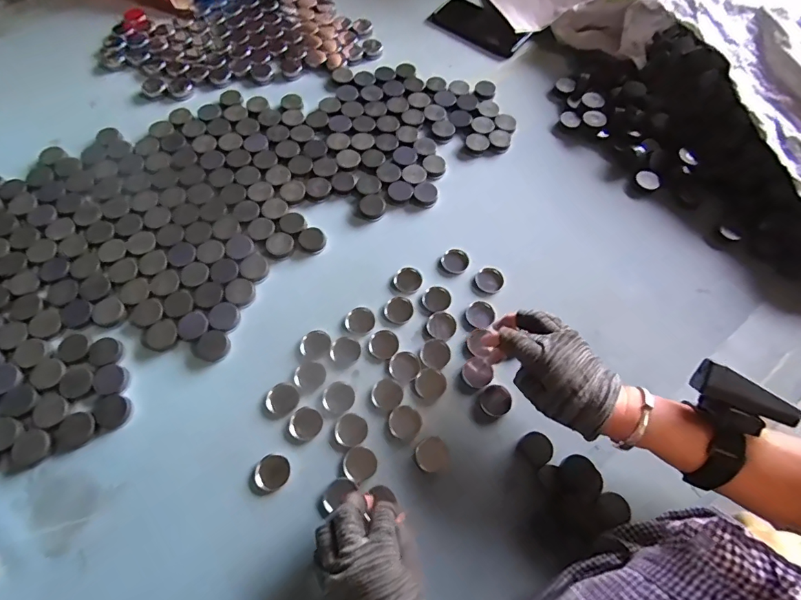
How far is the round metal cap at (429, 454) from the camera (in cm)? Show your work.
Edge pixels: (431, 436), (431, 473)
True size ≈ 3.8 cm
Size in pixels = 473 − 436 = 37 px
Focal length ≈ 420 px
Distance = focal length × true size / size in pixels = 420 × 3.8 / 37 = 43.1 cm
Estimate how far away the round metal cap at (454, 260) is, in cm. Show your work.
Edge pixels: (439, 261), (469, 261)
True size ≈ 3.9 cm
Size in pixels = 469 − 439 = 30 px
Distance = focal length × true size / size in pixels = 420 × 3.9 / 30 = 54.6 cm
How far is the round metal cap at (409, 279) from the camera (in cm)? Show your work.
Edge pixels: (391, 281), (422, 281)
True size ≈ 3.8 cm
Size in pixels = 422 − 391 = 31 px
Distance = focal length × true size / size in pixels = 420 × 3.8 / 31 = 51.5 cm
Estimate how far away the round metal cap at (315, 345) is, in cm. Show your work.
Edge pixels: (298, 345), (331, 345)
True size ≈ 3.7 cm
Size in pixels = 331 − 298 = 33 px
Distance = focal length × true size / size in pixels = 420 × 3.7 / 33 = 47.1 cm
